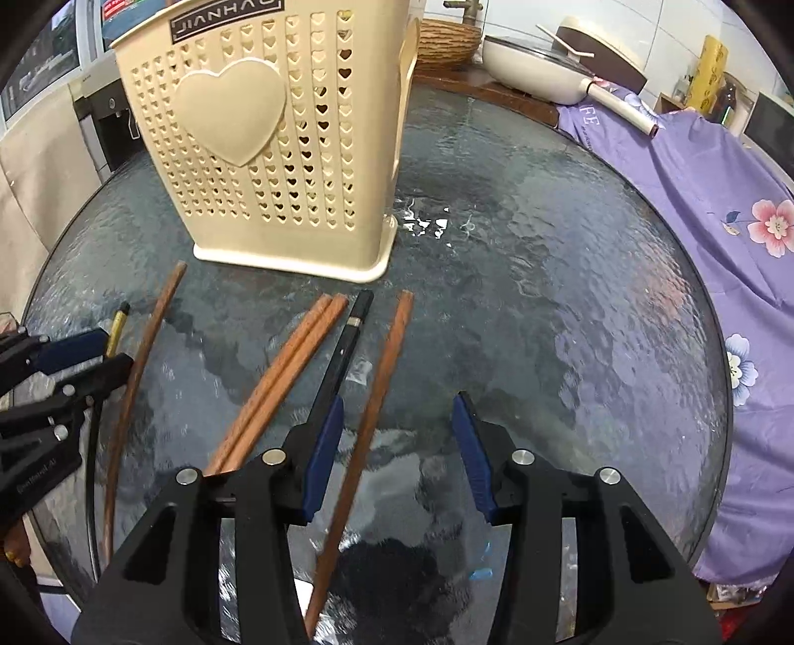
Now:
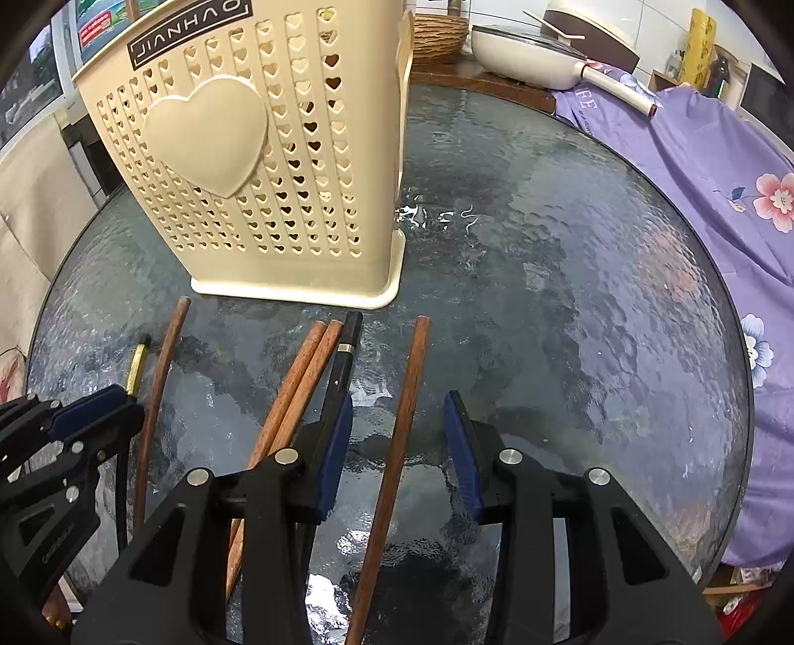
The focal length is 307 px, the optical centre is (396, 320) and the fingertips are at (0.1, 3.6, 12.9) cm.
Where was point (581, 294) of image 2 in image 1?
[562, 289]
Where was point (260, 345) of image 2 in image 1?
[251, 314]
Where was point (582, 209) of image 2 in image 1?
[573, 215]
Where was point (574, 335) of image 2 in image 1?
[553, 326]
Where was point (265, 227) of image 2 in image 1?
[271, 197]
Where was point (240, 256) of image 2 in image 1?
[244, 224]
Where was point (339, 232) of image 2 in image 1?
[337, 205]
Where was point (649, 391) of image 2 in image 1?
[623, 384]
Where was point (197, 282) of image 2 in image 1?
[199, 248]
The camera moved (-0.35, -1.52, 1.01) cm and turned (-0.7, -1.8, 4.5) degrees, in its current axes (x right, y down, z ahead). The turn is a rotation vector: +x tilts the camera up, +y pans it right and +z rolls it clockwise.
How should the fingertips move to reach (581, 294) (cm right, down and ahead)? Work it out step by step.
In image 1: (562, 289)
Lens distortion: too large to triangulate
Estimated depth ≈ 16.7 cm
Right of the camera ≈ 11.6 cm
Down from the camera ≈ -1.6 cm
From the fingertips = (right, down, depth) − fingertips = (11.6, -1.6, 16.7) − (0.1, 3.6, 12.9) = (11.5, -5.2, 3.8) cm
Between the fingers? no
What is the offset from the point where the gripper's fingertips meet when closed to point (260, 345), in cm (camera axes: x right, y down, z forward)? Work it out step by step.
In image 1: (251, 314)
Lens distortion: too large to triangulate
Estimated depth ≈ 14.7 cm
Right of the camera ≈ -7.1 cm
Down from the camera ≈ 1.3 cm
From the fingertips = (right, down, depth) − fingertips = (-7.1, 1.3, 14.7) − (0.1, 3.6, 12.9) = (-7.2, -2.3, 1.8) cm
Between the fingers? no
